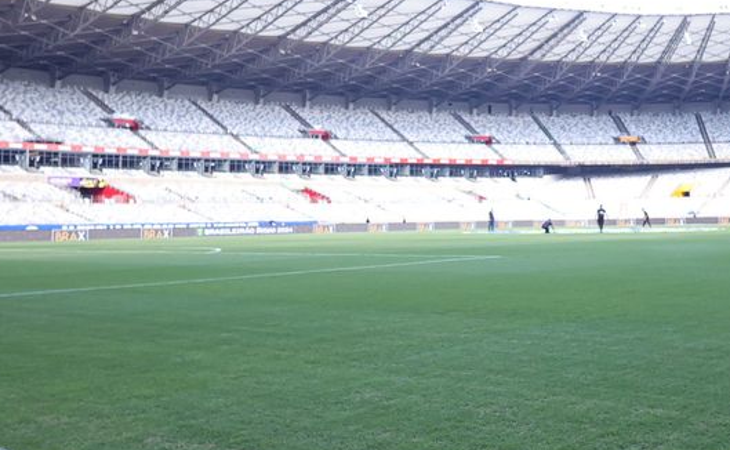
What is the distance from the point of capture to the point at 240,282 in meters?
15.4

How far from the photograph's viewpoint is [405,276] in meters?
16.4

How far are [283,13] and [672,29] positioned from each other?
3314 centimetres

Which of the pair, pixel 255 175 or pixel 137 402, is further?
pixel 255 175

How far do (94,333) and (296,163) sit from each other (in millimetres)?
63303

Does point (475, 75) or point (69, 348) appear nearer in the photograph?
point (69, 348)

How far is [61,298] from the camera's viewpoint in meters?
13.0

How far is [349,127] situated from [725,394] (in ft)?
244

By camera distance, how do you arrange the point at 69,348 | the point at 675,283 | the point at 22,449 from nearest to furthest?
1. the point at 22,449
2. the point at 69,348
3. the point at 675,283

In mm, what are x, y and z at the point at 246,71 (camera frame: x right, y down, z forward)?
(-10343, -13365, 69608)

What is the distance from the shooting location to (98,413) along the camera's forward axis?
5474 millimetres

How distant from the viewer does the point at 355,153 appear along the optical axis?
250 ft

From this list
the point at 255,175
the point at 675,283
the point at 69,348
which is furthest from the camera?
the point at 255,175

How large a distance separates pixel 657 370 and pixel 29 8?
51588 millimetres

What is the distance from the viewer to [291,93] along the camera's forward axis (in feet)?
262

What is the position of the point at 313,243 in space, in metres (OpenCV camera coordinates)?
(-2.26, 0.81, 35.15)

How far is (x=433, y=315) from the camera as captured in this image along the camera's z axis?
10291mm

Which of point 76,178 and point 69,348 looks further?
point 76,178

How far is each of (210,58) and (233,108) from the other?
10850mm

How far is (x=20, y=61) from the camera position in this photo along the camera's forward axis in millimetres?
61990

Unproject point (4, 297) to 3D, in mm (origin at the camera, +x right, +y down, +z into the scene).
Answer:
(-5971, 1197, 13273)

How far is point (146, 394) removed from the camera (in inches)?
238

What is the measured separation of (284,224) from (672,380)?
51.6 m
